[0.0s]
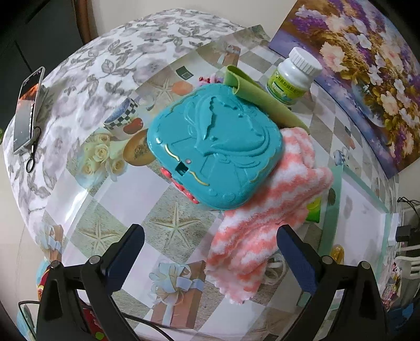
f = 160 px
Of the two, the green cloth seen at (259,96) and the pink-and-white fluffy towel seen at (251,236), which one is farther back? the pink-and-white fluffy towel
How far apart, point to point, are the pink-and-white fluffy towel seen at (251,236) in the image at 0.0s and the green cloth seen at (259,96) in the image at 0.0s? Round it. 12 centimeters
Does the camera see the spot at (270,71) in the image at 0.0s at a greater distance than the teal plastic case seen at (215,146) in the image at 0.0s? yes
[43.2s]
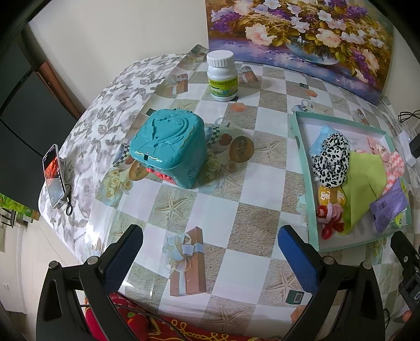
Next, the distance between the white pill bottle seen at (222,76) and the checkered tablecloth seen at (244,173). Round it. 18 centimeters
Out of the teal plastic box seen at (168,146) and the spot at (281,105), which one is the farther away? the spot at (281,105)
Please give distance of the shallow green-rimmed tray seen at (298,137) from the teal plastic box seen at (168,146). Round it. 20 centimeters
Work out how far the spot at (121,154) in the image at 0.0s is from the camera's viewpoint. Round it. 16 centimeters
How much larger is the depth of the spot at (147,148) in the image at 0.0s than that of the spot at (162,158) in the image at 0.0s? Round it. 8 centimeters
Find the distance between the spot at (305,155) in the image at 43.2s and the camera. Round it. 20 centimeters
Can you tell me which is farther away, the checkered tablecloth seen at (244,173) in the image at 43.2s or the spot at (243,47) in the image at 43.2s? the spot at (243,47) in the image at 43.2s
